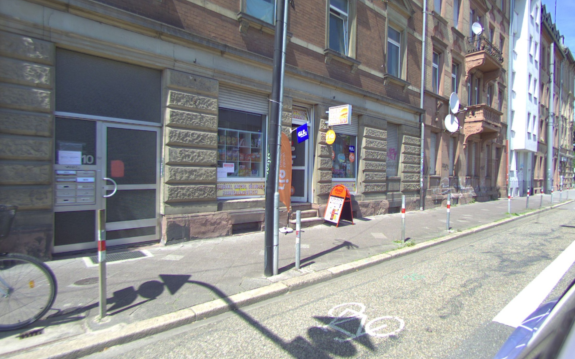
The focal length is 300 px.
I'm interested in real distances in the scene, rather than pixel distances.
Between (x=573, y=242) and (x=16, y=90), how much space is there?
11.5m

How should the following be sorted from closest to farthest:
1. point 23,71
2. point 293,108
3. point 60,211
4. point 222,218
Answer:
point 23,71 → point 60,211 → point 222,218 → point 293,108

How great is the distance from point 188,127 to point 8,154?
9.24ft

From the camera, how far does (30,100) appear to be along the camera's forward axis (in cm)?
451

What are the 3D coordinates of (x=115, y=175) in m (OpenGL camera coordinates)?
(-3.16, 0.06, -5.54)

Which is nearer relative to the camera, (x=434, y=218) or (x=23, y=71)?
(x=23, y=71)

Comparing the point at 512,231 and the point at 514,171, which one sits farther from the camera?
the point at 514,171

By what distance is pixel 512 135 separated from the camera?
21181mm

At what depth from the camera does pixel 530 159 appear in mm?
25079

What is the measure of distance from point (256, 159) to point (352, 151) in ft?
12.7

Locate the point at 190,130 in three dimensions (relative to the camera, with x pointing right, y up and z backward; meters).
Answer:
(-1.97, 0.97, -6.18)

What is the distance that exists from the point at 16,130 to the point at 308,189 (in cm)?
658

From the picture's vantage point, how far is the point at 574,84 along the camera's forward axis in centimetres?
3948

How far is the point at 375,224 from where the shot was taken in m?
8.78

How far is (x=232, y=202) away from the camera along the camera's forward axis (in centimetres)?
692

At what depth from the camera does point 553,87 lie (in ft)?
87.7

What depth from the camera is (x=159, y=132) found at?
6012 millimetres

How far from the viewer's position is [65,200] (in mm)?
5064

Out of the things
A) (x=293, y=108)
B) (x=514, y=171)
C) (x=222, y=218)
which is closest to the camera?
(x=222, y=218)

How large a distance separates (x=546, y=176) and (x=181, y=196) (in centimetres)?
3535

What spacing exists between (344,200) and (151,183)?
4932 millimetres

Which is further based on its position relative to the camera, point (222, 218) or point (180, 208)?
point (222, 218)

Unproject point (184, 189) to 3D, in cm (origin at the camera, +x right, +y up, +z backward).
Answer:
(-207, -18, -612)
